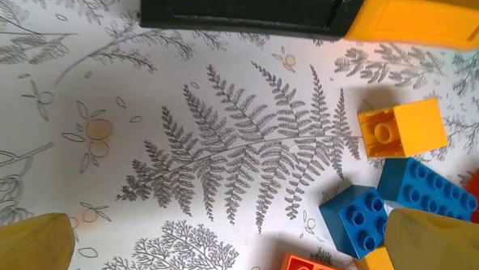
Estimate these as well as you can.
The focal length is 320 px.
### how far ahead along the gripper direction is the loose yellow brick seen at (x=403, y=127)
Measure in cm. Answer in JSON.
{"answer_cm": 9.8}

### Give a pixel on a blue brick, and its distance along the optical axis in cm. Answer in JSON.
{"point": [426, 190], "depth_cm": 20.5}

